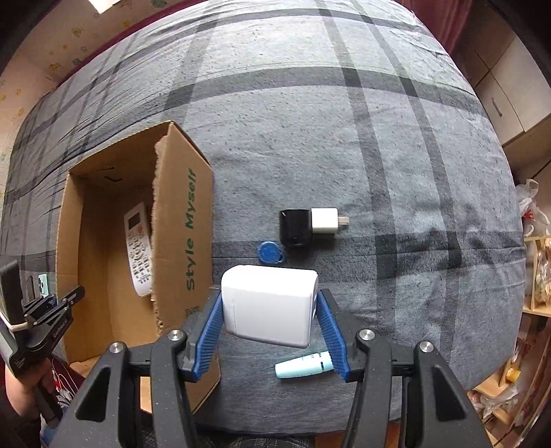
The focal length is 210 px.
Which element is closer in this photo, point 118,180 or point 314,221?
point 314,221

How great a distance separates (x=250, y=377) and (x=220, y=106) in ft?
1.325

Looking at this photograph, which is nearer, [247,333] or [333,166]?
[247,333]

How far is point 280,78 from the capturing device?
0.923 ft

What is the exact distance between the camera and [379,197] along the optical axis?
0.243 meters

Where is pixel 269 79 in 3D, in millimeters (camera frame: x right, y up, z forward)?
(-3, 270, 284)

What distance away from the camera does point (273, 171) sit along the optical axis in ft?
0.872

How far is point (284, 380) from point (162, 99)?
518 millimetres

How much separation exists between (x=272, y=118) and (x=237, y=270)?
0.829 feet

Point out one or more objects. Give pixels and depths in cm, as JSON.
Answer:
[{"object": "white charger block", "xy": [269, 305], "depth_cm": 10.2}, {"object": "bed", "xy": [345, 138], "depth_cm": 25.8}]

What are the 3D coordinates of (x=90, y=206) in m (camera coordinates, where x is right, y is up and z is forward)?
(-0.296, 0.053, 0.249)

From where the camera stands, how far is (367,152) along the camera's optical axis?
0.827 feet

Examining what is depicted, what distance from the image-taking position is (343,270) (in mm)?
240

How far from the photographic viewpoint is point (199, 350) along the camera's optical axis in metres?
0.068

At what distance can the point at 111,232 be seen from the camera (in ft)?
0.953

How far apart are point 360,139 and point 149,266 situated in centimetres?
33.5

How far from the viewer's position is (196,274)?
21.6cm

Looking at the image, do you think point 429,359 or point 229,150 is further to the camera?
point 229,150
